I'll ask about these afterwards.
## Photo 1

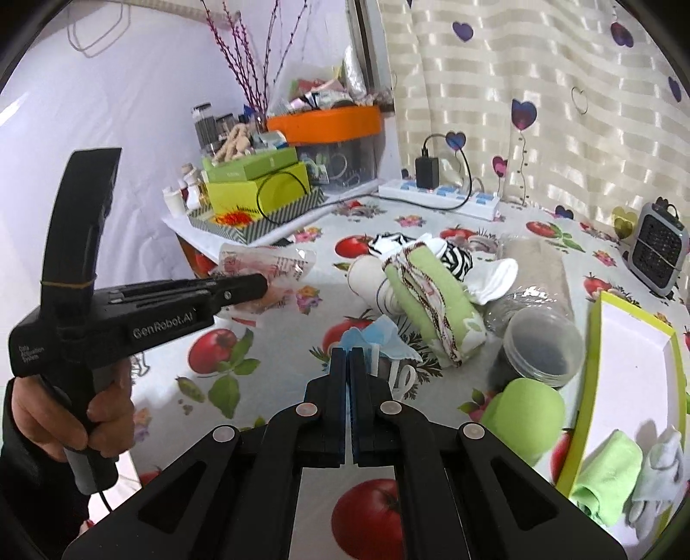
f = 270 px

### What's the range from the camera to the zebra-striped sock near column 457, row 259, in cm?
About 28.8cm from the camera.

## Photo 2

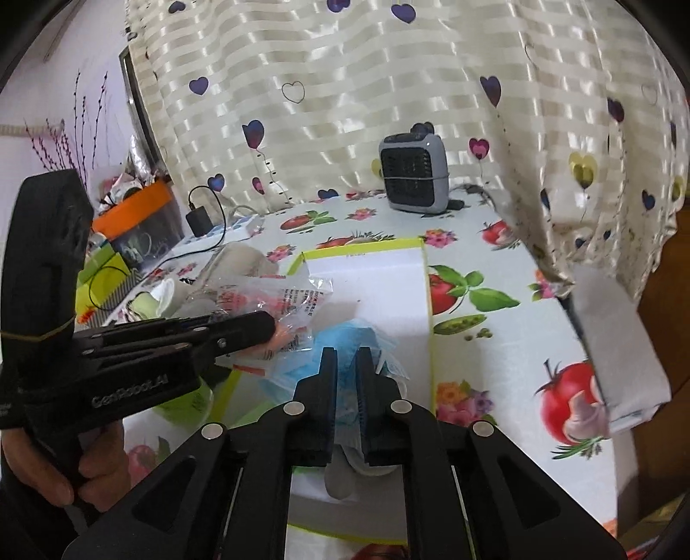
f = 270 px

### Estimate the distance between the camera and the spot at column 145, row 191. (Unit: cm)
The depth is 54.4cm.

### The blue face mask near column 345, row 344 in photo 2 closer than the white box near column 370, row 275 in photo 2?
yep

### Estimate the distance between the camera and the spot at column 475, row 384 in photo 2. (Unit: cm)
It's 17.0cm away.

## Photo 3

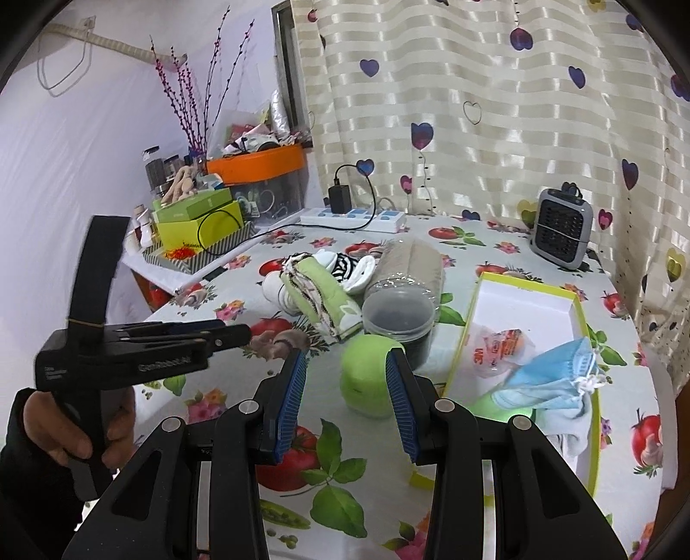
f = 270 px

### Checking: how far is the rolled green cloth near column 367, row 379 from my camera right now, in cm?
Looks like 18.6cm.

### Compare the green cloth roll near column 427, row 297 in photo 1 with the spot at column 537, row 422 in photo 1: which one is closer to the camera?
Should be the spot at column 537, row 422 in photo 1.

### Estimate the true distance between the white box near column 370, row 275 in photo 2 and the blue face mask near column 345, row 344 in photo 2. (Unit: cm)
They're about 18.8cm apart.

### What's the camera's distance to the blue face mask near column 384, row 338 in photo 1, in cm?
Roughly 13.5cm.

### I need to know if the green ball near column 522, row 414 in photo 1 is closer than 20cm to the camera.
yep

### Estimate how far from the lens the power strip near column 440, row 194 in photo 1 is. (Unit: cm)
It's 47.6cm away.

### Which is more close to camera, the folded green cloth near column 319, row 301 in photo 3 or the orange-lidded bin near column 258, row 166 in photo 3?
Should be the folded green cloth.

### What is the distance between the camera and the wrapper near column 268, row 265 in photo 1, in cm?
That's 20.2cm.

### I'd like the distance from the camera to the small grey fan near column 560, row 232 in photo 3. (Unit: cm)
Close to 34.6cm.

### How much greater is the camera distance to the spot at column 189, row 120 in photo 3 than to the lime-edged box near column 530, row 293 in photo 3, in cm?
Close to 42.0cm.

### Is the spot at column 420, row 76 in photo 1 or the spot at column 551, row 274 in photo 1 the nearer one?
The spot at column 551, row 274 in photo 1 sits closer.

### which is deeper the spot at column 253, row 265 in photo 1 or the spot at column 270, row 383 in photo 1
The spot at column 270, row 383 in photo 1 is further away.

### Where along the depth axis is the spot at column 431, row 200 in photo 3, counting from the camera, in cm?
The camera is 60.6cm from the spot at column 431, row 200 in photo 3.

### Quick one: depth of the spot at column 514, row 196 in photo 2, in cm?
Approximately 45.6cm.

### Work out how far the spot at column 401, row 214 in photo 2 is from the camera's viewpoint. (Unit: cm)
Its depth is about 43.8cm.

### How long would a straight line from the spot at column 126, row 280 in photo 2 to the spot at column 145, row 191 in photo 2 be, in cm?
approx 24.6cm

